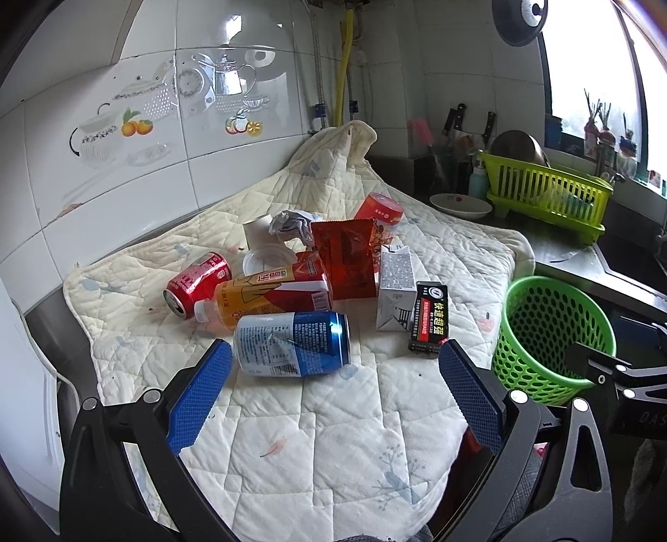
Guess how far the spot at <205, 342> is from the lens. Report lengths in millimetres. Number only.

301

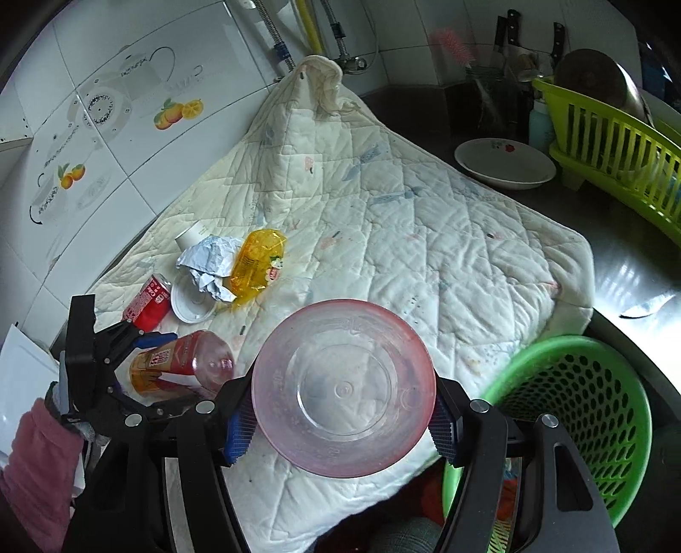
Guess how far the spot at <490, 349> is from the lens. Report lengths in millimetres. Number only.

203

